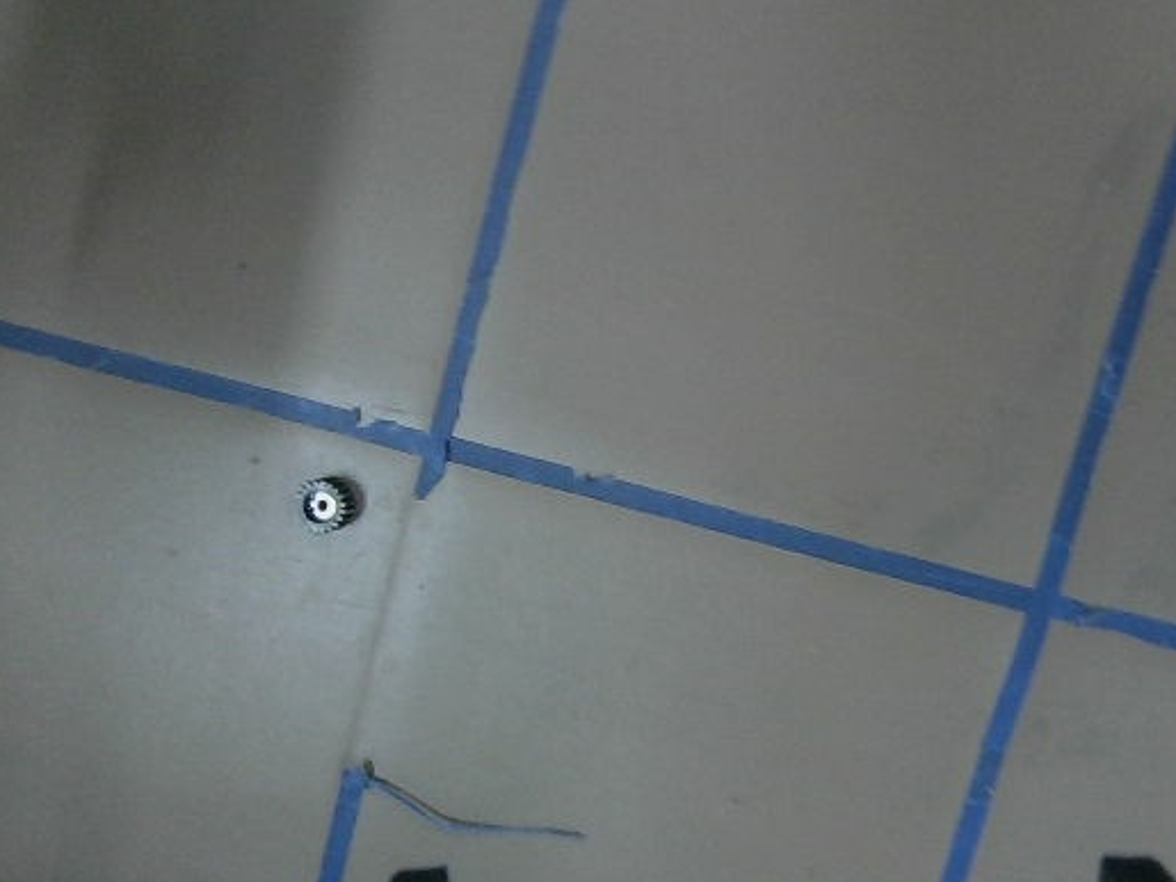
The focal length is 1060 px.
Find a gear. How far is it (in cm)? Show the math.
Pixel: (327, 499)
Endpoints: (301, 509), (360, 498)
Size in pixels = √((360 − 301)² + (509 − 498)²) = 60 px
True size ≈ 2.4 cm
Distance = focal length × true size / size in pixels = 1060 × 2.4 / 60 = 42.4 cm
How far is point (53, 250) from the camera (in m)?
0.42
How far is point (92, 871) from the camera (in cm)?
44.9
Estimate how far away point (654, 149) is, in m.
0.41
